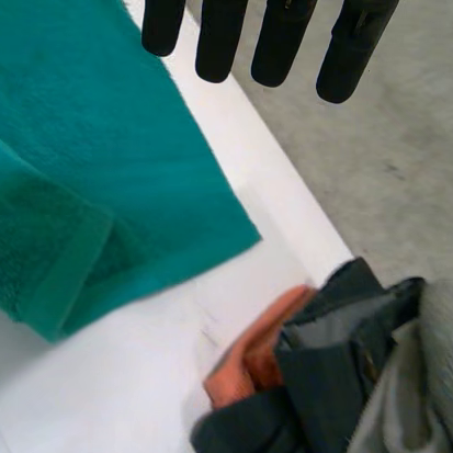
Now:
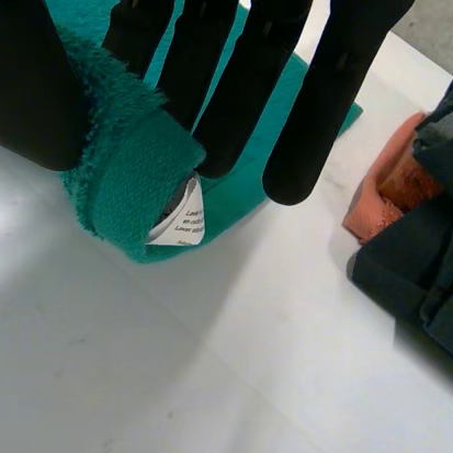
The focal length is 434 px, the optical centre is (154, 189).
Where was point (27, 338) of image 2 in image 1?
out of view
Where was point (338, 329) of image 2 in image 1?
out of view
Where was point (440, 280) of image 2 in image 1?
out of view
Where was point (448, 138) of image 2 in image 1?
[301, 347]
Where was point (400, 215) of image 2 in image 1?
[251, 392]
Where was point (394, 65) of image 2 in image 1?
[300, 225]
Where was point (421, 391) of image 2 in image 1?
out of view
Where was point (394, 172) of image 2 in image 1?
[258, 349]
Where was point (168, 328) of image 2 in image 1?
out of view
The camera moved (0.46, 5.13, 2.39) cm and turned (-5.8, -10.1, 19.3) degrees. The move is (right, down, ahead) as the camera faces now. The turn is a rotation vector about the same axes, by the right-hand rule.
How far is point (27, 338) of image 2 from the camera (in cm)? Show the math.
Same point in image 1: out of view, so can't triangulate
Estimated depth ≈ 14.6 cm
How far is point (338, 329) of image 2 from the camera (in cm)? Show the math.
Same point in image 1: out of view, so can't triangulate
Estimated depth ≈ 20.2 cm
